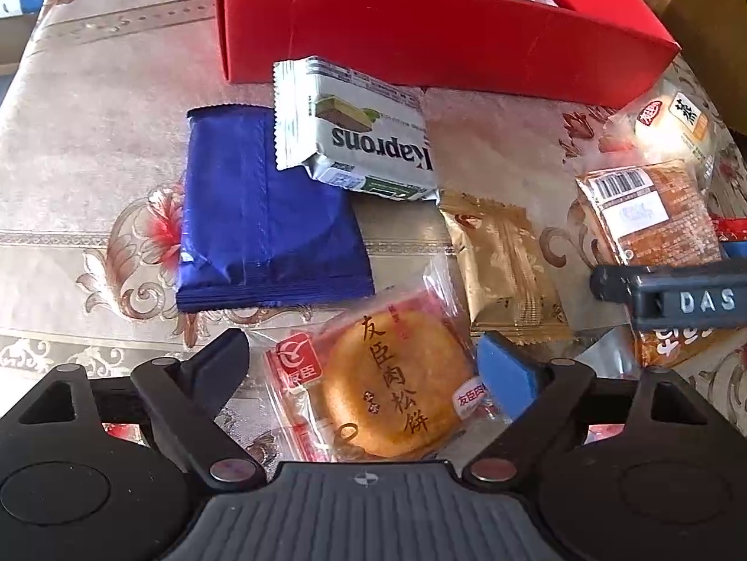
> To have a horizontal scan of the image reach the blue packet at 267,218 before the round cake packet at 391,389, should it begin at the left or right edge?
left
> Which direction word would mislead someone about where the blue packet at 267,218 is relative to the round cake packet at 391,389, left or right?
right
